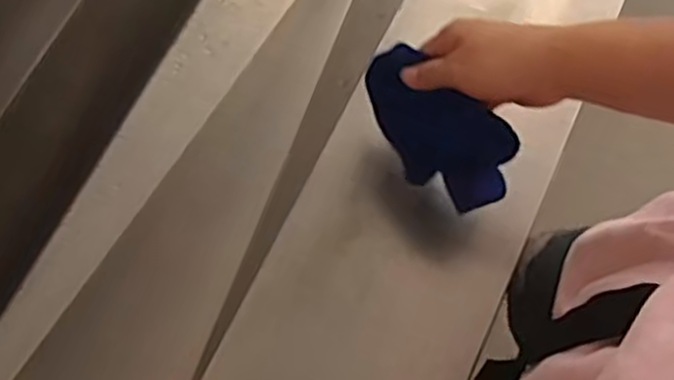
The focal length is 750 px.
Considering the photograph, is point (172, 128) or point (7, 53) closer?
point (7, 53)

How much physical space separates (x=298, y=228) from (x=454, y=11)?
0.926 feet

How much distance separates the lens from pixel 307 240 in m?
0.645

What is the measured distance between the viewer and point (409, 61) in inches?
22.54

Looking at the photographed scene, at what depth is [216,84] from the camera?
0.971 metres

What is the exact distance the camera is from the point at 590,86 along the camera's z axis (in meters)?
0.495

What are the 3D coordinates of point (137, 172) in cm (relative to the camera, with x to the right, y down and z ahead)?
(-24.8, -2.2, 92.4)

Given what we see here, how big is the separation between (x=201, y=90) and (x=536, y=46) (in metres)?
0.563

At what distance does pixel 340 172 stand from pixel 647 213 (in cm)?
25.8

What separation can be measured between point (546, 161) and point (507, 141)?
15.0cm

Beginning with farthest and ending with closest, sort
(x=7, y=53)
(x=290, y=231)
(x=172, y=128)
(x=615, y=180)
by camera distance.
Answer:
(x=172, y=128) → (x=615, y=180) → (x=7, y=53) → (x=290, y=231)

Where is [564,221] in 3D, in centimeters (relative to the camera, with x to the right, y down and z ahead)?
(26.5, 3.7, 89.0)

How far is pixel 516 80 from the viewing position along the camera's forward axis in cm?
51.3

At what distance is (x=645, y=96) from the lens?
482mm

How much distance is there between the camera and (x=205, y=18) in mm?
981

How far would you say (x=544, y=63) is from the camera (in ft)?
1.615

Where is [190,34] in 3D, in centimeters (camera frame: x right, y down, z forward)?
(-19.0, -20.1, 96.3)

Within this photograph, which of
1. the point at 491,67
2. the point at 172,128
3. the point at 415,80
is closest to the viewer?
the point at 491,67

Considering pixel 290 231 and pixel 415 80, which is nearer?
pixel 415 80

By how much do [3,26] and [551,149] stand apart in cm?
54.0

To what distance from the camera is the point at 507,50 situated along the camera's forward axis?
50.0 centimetres

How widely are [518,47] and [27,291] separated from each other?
654 millimetres
